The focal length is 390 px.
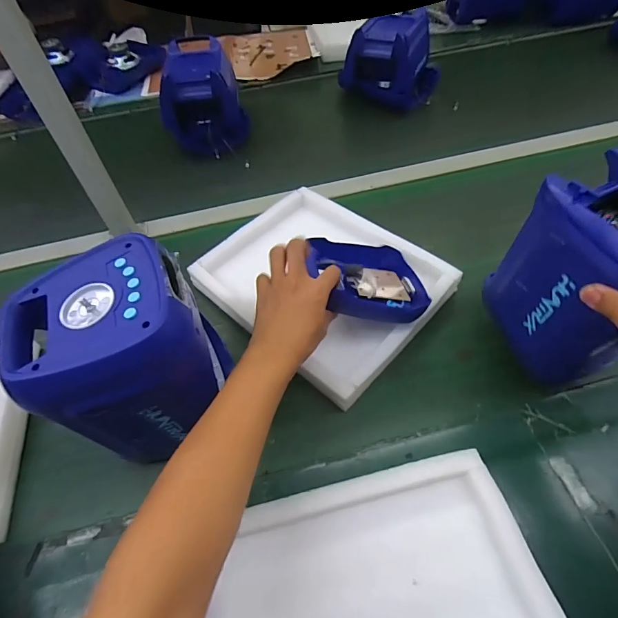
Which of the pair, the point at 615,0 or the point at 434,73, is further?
the point at 615,0

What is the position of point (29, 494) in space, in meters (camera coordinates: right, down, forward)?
(-0.359, 0.239, 0.499)

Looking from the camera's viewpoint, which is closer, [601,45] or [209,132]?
[209,132]

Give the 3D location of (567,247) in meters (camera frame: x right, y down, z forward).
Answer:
(0.258, -0.061, 0.387)

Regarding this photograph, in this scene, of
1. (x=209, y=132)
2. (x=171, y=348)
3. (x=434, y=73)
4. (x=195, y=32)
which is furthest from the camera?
(x=195, y=32)

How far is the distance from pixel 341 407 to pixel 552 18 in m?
1.611

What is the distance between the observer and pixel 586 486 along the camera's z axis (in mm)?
455

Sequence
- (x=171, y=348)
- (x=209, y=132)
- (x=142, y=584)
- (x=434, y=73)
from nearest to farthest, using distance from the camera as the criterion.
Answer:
(x=142, y=584)
(x=171, y=348)
(x=209, y=132)
(x=434, y=73)

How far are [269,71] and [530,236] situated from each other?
1.061 meters

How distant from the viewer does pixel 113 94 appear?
1.159 metres

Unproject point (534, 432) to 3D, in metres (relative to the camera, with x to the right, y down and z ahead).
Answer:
(0.289, 0.158, 0.498)

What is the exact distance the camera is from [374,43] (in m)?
0.920

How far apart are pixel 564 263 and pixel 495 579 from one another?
0.325m

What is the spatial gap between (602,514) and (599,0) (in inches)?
65.00

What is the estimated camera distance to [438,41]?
129.4cm

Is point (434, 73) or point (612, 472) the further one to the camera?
point (434, 73)

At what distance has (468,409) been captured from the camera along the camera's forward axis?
512mm

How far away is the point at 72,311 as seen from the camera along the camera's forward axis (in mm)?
366

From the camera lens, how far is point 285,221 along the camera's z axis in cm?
73.7

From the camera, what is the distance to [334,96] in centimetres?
118.3

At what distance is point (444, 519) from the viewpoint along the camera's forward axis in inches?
16.91

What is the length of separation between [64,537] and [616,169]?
2.475 feet

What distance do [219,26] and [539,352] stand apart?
2.076 meters
